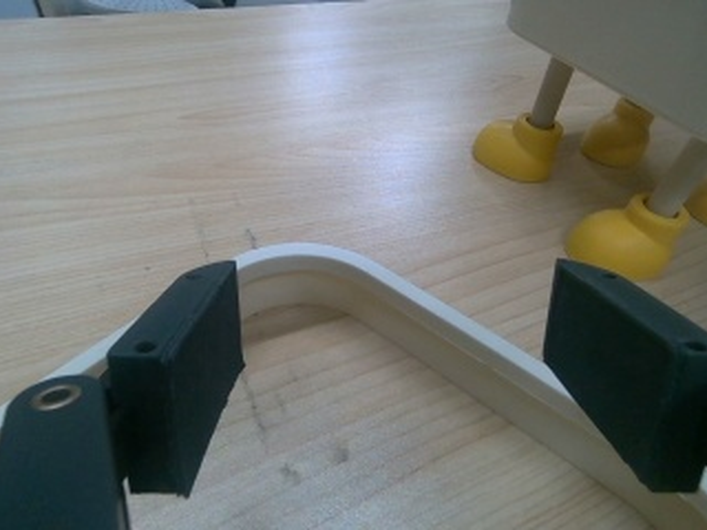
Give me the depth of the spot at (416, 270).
21 cm.

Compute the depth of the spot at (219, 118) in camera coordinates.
29 cm.

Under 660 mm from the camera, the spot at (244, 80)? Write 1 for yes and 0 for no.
1

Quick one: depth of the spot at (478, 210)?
25 cm.

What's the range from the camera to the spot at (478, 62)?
39 cm.

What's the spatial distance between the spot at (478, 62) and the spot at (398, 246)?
24 cm.

